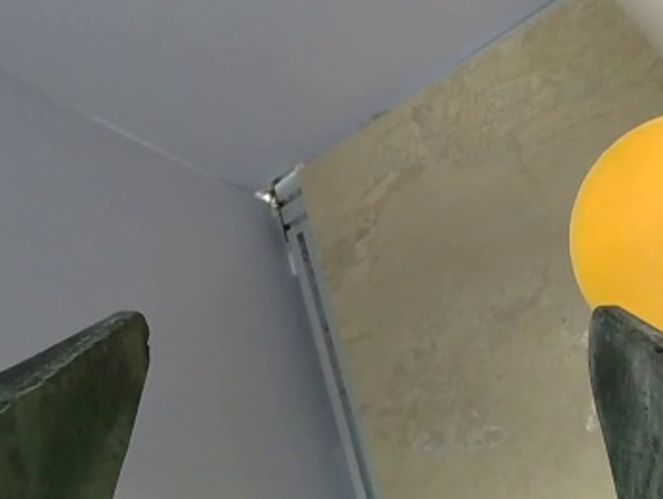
From where the picture was taken, the surface at <25, 153> is about 57.6 centimetres away.
The surface at <304, 436> has a depth from the camera of 67.9 centimetres.
The surface at <262, 392> sits 66.2 centimetres from the camera.
